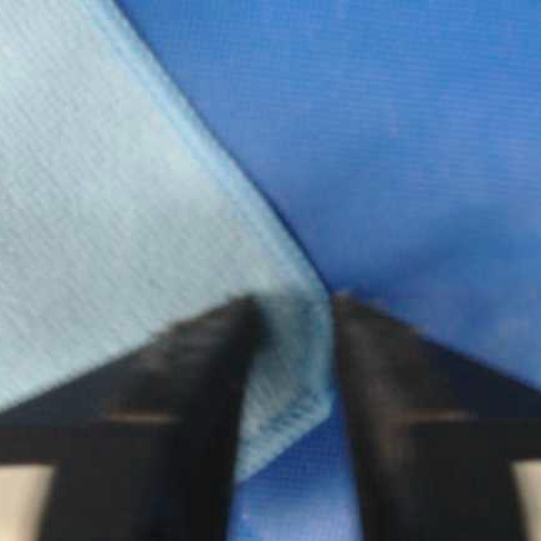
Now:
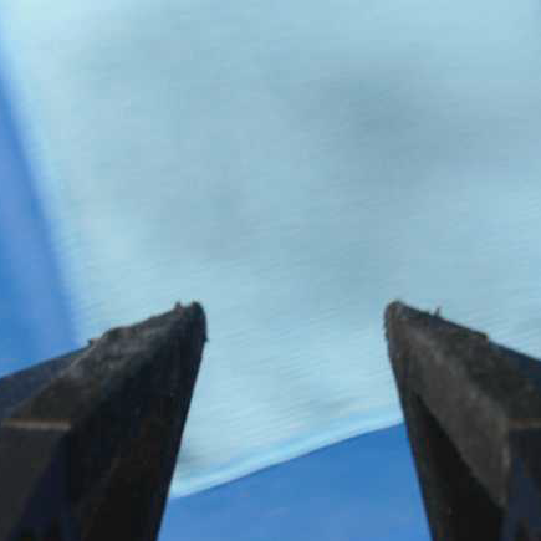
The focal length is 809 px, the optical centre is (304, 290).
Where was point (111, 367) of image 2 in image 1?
on the gripper
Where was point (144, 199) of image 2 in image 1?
out of view
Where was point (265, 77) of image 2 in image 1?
out of view
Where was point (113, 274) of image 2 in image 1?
out of view
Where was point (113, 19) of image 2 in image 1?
out of view
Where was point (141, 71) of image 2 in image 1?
out of view
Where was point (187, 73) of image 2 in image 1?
out of view
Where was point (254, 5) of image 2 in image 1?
out of view
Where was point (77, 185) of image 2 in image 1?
out of view
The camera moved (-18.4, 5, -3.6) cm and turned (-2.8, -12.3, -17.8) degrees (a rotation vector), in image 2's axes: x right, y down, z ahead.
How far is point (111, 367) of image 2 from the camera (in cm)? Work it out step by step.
Same point in image 1: it moves with the camera, so can't triangulate
Depth ≈ 10.8 cm
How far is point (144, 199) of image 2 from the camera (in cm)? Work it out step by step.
Same point in image 1: out of view, so can't triangulate
Depth ≈ 23.2 cm
